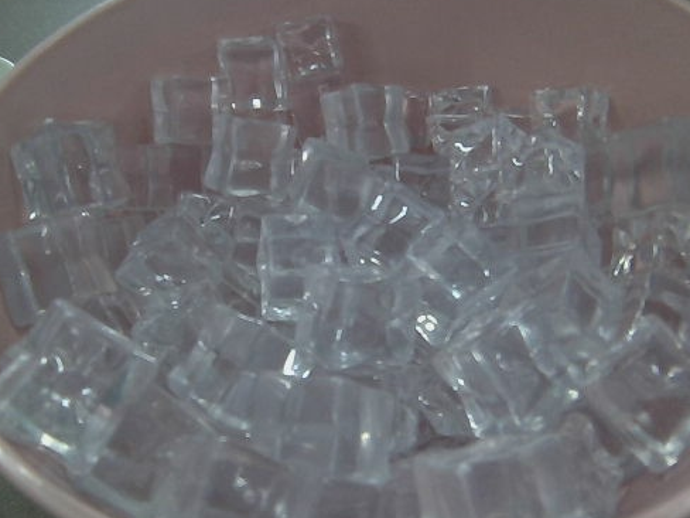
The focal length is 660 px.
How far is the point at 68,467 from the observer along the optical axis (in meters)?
0.114

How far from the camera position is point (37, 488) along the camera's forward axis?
101mm

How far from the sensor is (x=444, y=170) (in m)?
0.214

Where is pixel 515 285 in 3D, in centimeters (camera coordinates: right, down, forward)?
(4.3, 0.7, 16.8)

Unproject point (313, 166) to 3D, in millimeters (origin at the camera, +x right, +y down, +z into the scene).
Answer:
(-10, -28, 202)

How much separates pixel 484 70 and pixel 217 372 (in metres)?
0.131

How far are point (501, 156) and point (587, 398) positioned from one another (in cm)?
8.4

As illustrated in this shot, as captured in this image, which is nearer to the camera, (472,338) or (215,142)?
(472,338)

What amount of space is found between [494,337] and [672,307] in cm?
4.2

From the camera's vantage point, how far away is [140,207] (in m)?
0.191

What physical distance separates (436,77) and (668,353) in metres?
0.119

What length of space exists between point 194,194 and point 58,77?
0.167ft

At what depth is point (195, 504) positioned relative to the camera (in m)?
0.118

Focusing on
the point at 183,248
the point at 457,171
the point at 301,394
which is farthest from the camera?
the point at 457,171

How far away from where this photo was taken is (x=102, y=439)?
12.1 centimetres

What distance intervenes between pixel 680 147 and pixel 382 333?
0.089m

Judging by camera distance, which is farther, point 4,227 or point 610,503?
point 4,227

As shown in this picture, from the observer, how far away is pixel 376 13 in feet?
0.705

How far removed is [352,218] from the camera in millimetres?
194

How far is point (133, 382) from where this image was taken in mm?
128

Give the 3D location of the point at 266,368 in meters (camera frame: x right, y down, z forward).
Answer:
(-0.019, 0.026, 0.155)

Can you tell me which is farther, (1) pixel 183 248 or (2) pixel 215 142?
(2) pixel 215 142

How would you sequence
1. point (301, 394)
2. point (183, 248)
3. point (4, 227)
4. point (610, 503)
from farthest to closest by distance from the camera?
point (183, 248), point (4, 227), point (301, 394), point (610, 503)
